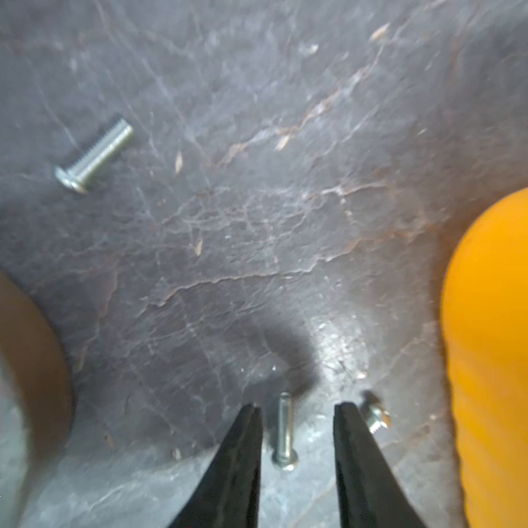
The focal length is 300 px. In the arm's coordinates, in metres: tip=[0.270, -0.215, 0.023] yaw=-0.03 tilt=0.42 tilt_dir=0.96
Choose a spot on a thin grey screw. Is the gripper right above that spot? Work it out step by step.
Thin grey screw: pixel (74, 177)
Where the gripper would land: (283, 400)
Error right in the picture: about -0.061 m
Error up in the picture: about 0.073 m
Picture right, in the arm's axes = (cos(yaw), sin(yaw)) = (cos(-0.03), sin(-0.03)) = (1.000, -0.030)
Picture up, in the arm's axes = (-sin(yaw), cos(yaw)) = (0.030, 1.000)
Move = error right * picture right + error up * picture up = -0.061 * (1.000, -0.030) + 0.073 * (0.030, 1.000) = (-0.059, 0.075) m
New position = tip + move = (0.270, -0.215) + (-0.059, 0.075) = (0.211, -0.140) m
Distance to move = sqrt((-0.059)^2 + 0.075^2) = 0.095 m
Lined up (within 0.02 m)? 0.095 >= 0.02, so no
